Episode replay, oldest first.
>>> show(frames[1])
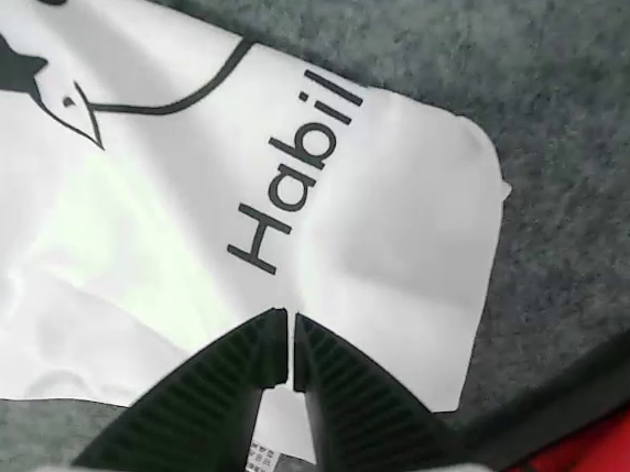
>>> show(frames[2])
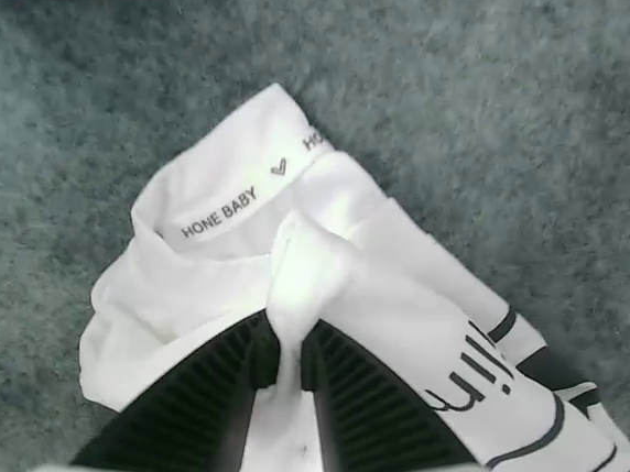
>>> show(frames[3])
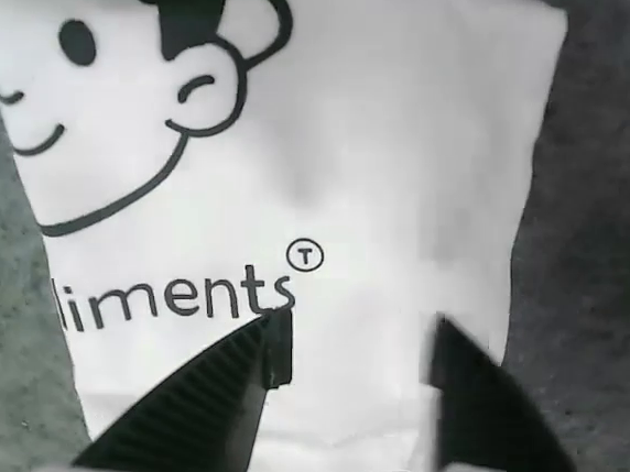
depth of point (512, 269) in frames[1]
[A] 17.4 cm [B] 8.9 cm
A

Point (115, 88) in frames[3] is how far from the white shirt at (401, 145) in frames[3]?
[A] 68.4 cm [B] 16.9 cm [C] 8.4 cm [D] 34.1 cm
C

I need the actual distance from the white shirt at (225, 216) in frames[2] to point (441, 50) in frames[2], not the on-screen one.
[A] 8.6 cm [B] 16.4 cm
A

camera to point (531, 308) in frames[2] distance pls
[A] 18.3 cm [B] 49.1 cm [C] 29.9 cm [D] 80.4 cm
A

